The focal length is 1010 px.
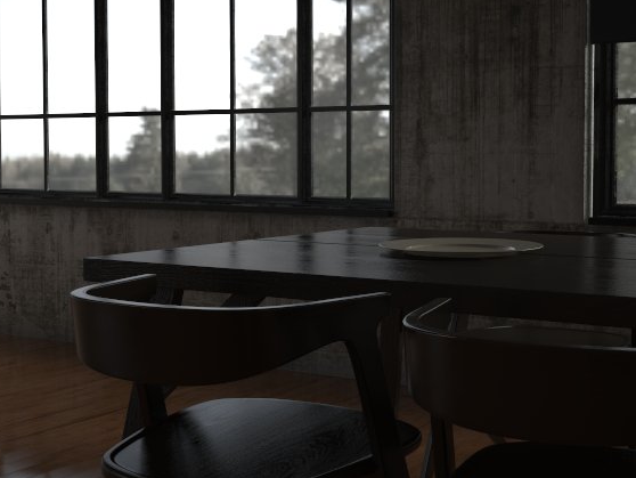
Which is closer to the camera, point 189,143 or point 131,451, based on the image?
point 131,451

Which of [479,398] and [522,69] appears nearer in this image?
[479,398]

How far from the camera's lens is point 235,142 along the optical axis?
6520mm

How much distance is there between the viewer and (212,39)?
21.6ft

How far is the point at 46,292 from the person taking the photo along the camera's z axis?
7.46 m

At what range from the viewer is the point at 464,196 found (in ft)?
18.0

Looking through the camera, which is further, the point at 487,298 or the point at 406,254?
the point at 406,254

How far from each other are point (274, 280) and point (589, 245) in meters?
1.27

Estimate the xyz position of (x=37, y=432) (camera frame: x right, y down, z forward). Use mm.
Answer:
(-1316, 911, 4967)

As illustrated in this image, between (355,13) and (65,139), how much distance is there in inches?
101

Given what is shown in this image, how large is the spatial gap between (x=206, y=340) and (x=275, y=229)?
412 cm

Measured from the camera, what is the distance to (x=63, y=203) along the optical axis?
7.23 metres

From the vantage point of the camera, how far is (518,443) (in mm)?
2457

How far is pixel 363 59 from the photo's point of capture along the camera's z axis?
593 cm

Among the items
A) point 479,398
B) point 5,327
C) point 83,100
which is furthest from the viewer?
point 5,327

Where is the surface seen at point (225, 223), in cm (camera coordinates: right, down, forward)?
(-58, -10, 648)

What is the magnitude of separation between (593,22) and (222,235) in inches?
107

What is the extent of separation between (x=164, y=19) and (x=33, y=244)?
195cm

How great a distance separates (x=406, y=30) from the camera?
222 inches

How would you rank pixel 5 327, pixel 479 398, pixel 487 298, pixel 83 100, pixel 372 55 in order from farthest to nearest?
pixel 5 327, pixel 83 100, pixel 372 55, pixel 487 298, pixel 479 398

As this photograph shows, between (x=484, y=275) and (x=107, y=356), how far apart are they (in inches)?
37.2

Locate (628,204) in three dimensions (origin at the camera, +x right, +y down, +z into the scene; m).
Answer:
(1.60, -0.17, 5.07)
